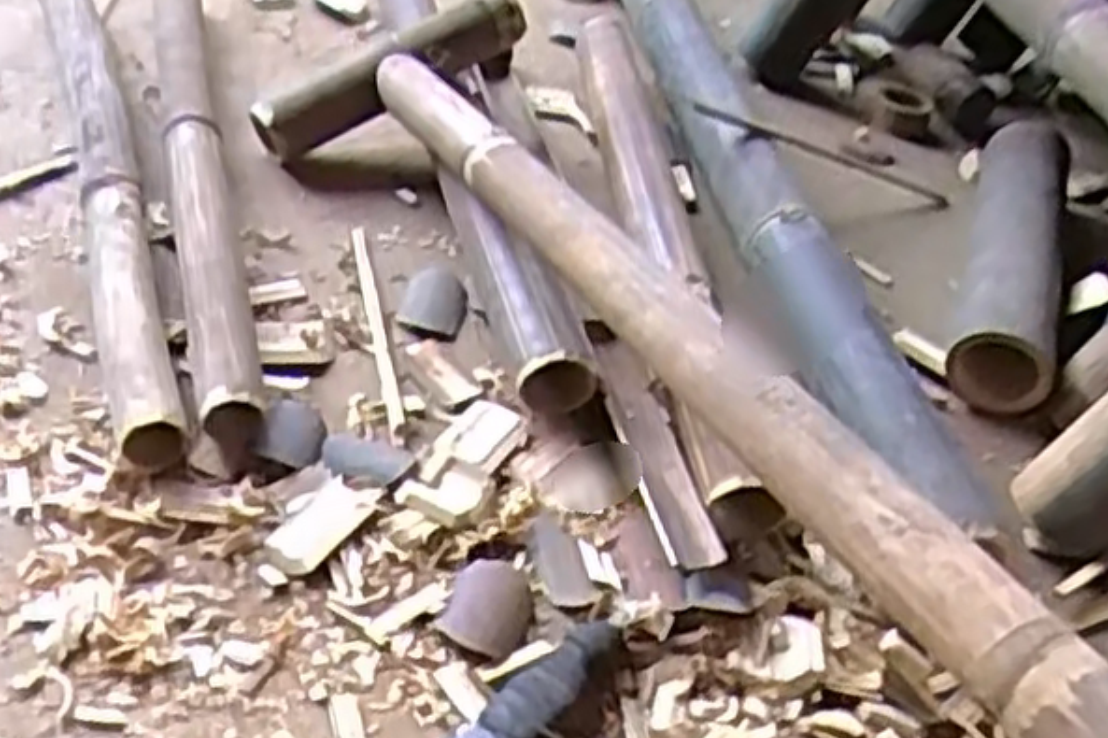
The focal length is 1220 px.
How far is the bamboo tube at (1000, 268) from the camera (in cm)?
101.9
